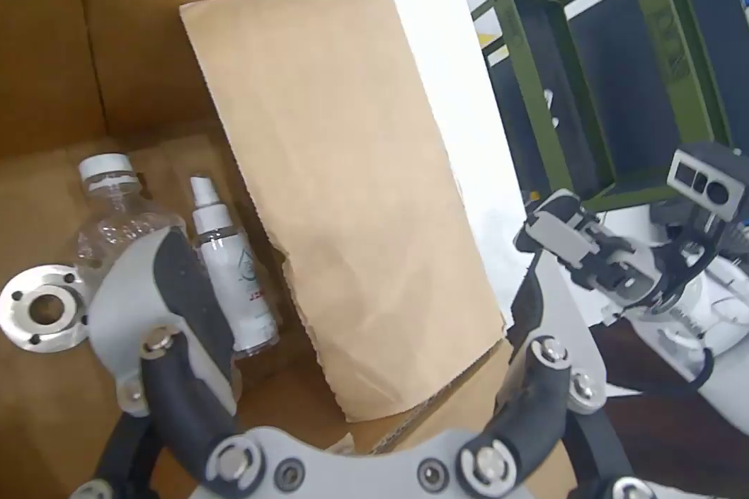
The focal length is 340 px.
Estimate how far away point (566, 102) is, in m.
1.07
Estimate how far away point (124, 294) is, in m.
0.08
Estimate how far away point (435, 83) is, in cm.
45.4
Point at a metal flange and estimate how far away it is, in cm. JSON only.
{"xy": [42, 310], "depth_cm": 20.3}
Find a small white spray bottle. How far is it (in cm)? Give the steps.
Pixel: (233, 269)
Opposite edges: (195, 175), (261, 347)
Span in pixels = sqrt((261 - 195)^2 + (347 - 175)^2) = 184 px
Physical span ≈ 13.9 cm
Depth = focal length * physical span / span in pixels = 340 * 13.9 / 184 = 25.7 cm
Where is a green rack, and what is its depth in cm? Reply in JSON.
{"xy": [597, 71], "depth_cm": 111.1}
